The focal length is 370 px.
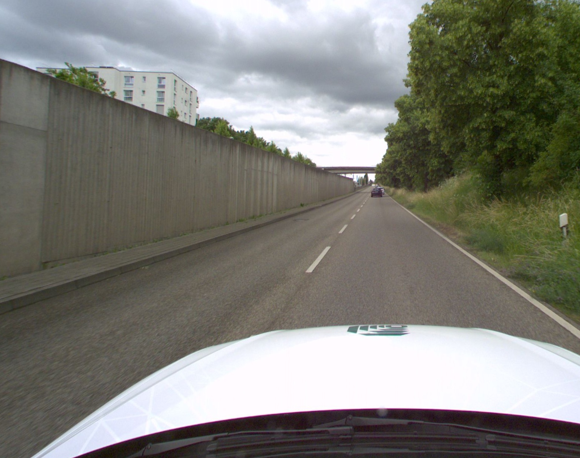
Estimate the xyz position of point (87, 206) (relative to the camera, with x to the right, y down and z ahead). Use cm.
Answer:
(-386, -49, 840)

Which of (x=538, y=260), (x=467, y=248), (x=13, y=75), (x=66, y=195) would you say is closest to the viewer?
(x=538, y=260)

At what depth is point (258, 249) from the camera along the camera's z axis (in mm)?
10115

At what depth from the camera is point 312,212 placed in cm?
2491

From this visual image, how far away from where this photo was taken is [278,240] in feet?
37.8

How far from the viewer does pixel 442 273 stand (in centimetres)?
618

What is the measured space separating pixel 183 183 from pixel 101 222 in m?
3.32

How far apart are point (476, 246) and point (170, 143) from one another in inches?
344

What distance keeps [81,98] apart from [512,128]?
11268 mm

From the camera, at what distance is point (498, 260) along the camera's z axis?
6.92 metres

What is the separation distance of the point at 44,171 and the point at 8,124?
917 mm

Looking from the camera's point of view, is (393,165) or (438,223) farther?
(393,165)

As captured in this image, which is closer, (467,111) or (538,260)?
(538,260)

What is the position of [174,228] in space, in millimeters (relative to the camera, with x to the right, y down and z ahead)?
(-3120, -71, 11575)

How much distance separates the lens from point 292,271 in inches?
282

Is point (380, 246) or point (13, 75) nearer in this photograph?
point (13, 75)

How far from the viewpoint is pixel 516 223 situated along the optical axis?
7.38 meters

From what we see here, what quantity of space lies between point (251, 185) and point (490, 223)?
11305 millimetres

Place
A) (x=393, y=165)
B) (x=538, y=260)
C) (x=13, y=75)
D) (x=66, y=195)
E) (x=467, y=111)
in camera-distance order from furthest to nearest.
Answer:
(x=393, y=165) → (x=467, y=111) → (x=66, y=195) → (x=13, y=75) → (x=538, y=260)

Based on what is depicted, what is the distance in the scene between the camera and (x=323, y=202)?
3587 cm

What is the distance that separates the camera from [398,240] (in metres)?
10.4

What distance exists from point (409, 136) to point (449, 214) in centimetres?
1644

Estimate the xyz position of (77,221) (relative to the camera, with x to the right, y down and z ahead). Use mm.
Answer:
(-3918, -198, 8214)
